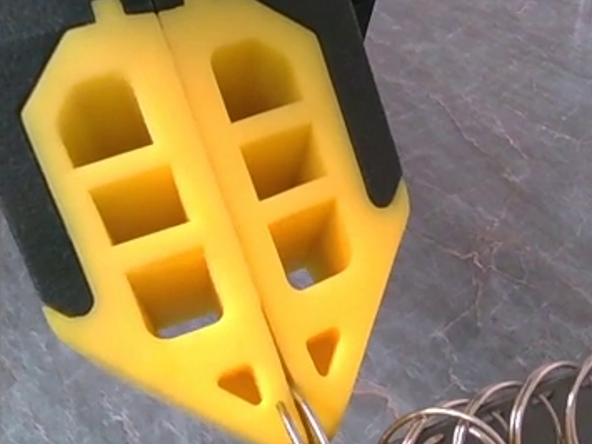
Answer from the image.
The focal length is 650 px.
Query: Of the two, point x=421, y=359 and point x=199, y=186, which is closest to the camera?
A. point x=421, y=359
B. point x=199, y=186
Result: B.
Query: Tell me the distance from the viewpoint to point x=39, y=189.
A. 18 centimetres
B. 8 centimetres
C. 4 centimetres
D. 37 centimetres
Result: B.
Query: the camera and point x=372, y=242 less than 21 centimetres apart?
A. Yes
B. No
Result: A.
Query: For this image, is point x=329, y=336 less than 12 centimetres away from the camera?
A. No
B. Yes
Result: B.
